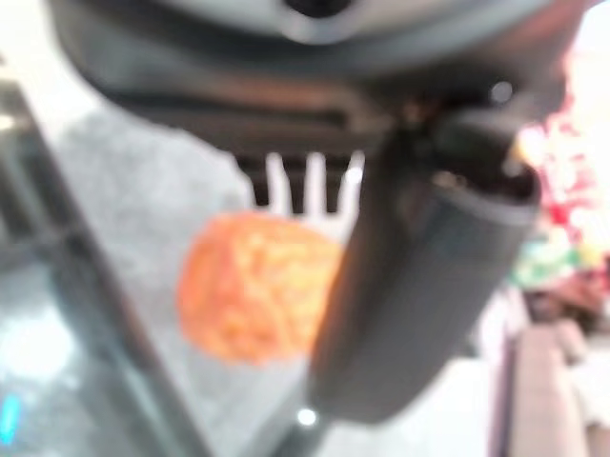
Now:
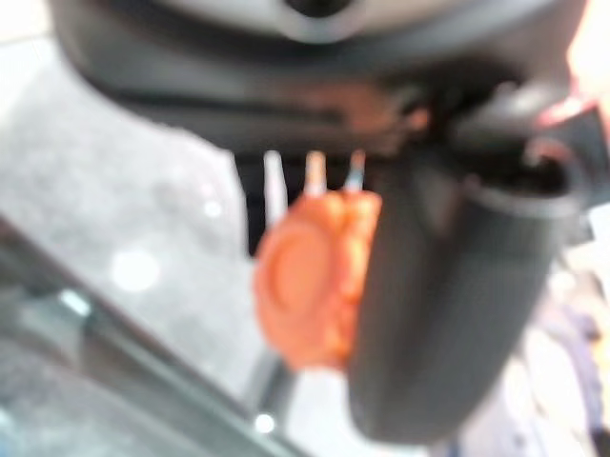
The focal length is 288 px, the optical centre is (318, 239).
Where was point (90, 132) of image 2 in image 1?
hidden
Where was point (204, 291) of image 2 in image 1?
hidden
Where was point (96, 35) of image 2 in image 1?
on the gripper
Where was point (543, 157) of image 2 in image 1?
on the gripper
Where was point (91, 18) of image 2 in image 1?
on the gripper
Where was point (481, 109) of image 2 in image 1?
on the gripper
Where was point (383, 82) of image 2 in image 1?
on the gripper
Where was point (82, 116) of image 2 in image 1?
hidden
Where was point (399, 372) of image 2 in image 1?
on the gripper
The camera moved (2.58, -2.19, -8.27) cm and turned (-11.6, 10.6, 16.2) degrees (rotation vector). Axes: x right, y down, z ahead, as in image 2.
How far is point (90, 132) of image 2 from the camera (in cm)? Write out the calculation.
In image 1: hidden, so can't triangulate
Estimated depth ~ 51.1 cm
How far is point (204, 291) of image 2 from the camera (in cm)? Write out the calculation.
In image 1: hidden, so can't triangulate
Estimated depth ~ 61.1 cm
